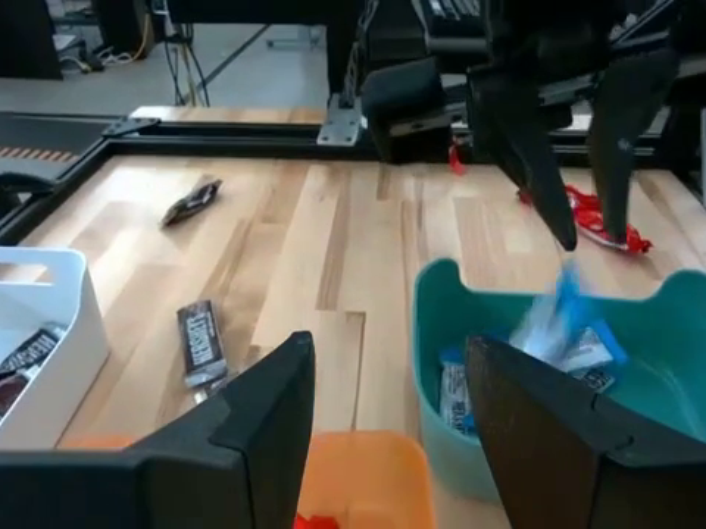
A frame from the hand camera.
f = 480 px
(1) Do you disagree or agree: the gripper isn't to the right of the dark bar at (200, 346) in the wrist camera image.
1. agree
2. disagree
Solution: 2
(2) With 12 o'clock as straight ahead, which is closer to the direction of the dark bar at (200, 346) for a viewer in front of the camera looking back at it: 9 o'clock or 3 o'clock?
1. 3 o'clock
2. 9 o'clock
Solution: 1
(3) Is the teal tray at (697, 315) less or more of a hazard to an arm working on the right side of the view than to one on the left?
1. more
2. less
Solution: 1
